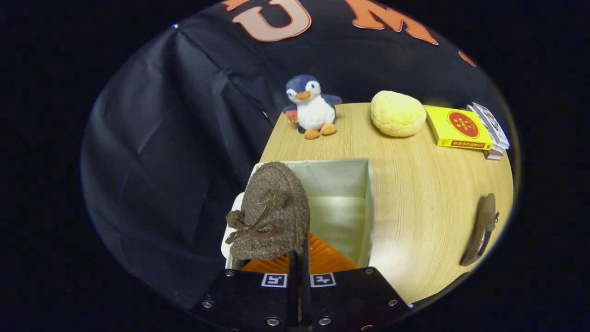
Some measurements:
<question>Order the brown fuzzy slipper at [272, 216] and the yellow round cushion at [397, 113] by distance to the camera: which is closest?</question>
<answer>the brown fuzzy slipper</answer>
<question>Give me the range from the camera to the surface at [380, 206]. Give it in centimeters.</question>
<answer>30.4cm</answer>
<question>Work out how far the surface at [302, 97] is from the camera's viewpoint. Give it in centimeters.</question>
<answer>37.2cm</answer>
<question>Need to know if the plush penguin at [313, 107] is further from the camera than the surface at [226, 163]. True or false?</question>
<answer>false</answer>
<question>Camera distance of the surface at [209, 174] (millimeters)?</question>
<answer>669mm</answer>
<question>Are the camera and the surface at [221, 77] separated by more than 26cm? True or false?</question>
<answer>true</answer>
